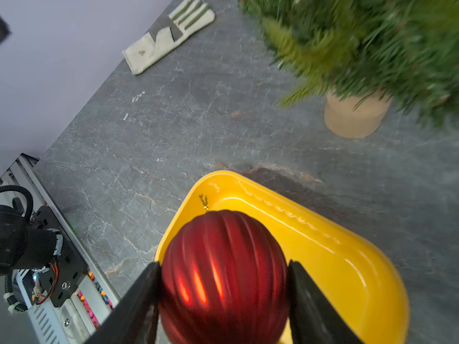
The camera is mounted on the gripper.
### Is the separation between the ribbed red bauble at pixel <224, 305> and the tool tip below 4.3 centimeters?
Yes

